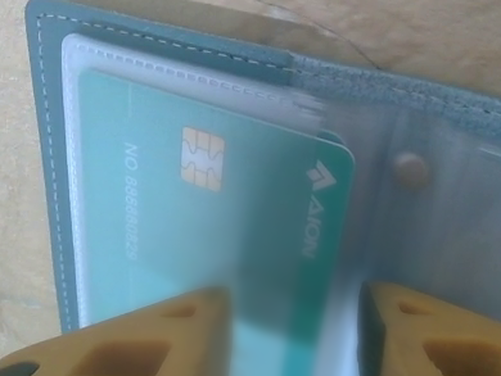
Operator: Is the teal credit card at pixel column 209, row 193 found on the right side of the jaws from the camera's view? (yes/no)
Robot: no
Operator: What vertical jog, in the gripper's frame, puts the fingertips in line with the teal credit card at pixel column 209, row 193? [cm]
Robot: up by 2 cm
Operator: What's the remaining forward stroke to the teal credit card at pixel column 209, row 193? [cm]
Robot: around 1 cm
